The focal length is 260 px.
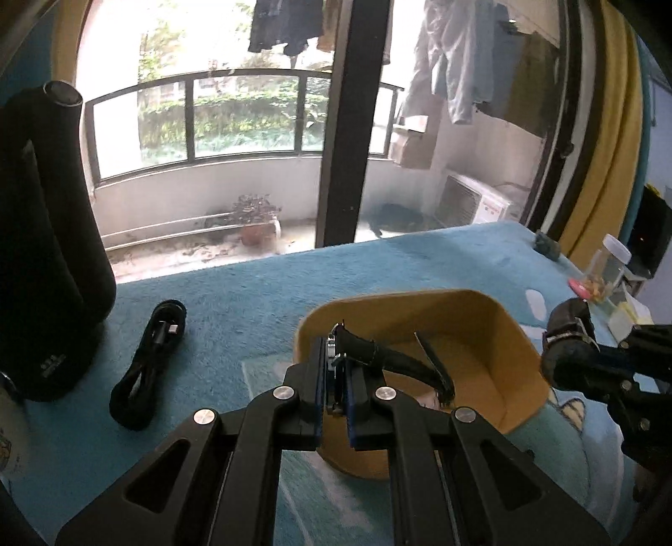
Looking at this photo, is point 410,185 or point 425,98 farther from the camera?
point 410,185

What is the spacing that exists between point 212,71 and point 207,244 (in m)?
1.13

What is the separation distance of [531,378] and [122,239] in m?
2.00

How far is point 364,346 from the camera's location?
0.10m

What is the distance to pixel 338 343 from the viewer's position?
0.10 meters

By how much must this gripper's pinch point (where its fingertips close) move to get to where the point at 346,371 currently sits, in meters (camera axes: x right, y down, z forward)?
(0.005, 0.001, -0.040)

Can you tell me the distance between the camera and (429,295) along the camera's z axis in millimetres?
182

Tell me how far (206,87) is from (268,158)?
65.6 centimetres

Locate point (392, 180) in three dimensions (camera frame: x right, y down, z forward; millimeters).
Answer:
(477, -758, 1946)

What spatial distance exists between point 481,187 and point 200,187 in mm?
2005

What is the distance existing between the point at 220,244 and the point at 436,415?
1682 mm

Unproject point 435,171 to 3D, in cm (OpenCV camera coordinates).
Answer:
(89.4, -90.6, 201.2)

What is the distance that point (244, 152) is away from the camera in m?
1.51

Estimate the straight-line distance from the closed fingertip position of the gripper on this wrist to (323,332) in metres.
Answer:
0.03

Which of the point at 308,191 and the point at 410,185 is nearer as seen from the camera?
the point at 308,191

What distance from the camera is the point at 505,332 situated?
16.8 cm

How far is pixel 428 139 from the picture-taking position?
176.6cm

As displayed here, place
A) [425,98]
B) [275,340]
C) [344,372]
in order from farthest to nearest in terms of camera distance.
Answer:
[425,98], [275,340], [344,372]

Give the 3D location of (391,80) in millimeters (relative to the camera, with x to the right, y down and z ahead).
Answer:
(418, -1399, 1440)

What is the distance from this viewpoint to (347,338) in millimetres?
100

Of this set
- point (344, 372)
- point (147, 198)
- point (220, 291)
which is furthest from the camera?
point (147, 198)

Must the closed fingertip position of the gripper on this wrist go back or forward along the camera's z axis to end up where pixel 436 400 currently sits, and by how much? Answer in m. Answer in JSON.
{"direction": "forward", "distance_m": 0.031}

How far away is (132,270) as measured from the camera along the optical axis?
4.074ft

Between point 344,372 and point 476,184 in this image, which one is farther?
point 476,184

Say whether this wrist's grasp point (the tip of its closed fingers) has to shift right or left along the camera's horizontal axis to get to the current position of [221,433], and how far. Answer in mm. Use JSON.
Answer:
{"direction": "left", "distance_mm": 33}

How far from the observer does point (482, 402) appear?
0.518 ft

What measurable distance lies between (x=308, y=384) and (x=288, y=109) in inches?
70.15
